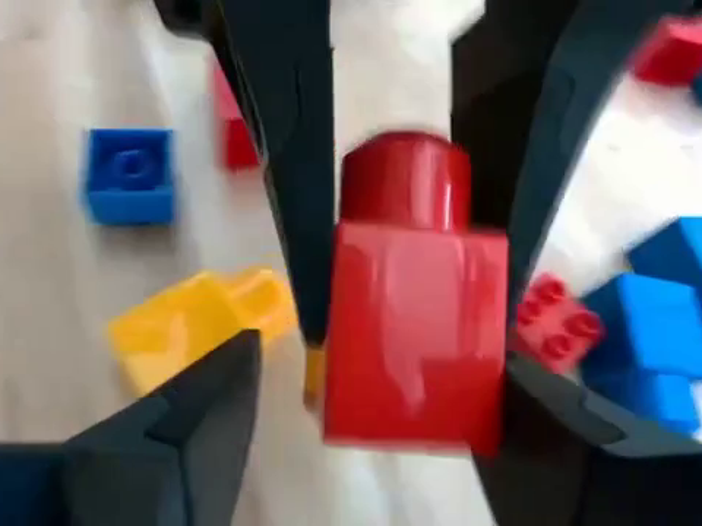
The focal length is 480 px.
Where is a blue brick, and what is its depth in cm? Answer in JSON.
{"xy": [129, 170], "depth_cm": 18.3}
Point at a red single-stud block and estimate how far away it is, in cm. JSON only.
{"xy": [682, 46], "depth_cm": 27.6}
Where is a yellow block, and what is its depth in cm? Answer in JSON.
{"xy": [182, 323], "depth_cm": 14.9}
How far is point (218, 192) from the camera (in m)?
0.201
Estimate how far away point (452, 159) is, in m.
0.085
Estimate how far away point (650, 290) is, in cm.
18.3
